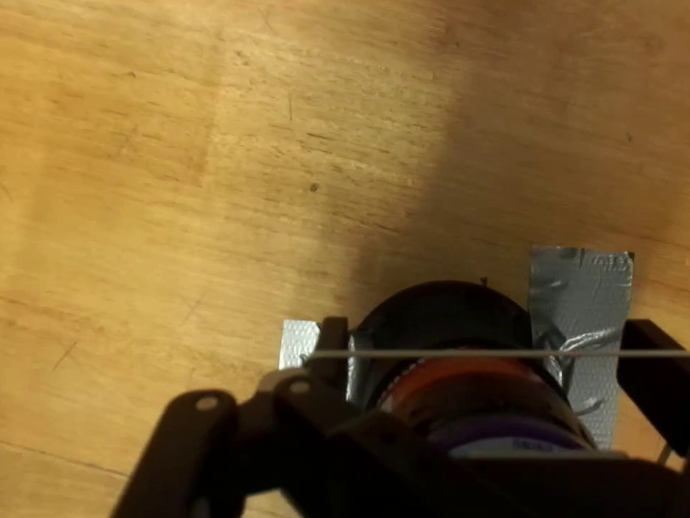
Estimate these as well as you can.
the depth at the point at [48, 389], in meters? 0.273 meters
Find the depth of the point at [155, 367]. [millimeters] 266 millimeters
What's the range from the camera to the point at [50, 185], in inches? 10.3 inches
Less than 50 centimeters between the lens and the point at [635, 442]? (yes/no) Yes
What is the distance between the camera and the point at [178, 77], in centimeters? 25.0 centimeters
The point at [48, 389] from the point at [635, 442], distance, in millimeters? 290 millimeters
